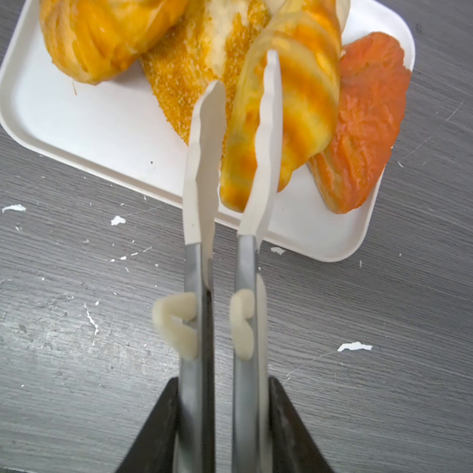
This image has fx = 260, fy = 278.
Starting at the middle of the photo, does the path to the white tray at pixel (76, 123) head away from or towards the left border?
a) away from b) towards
b

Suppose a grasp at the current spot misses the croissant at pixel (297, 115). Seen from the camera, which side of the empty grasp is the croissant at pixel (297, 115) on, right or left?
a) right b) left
a

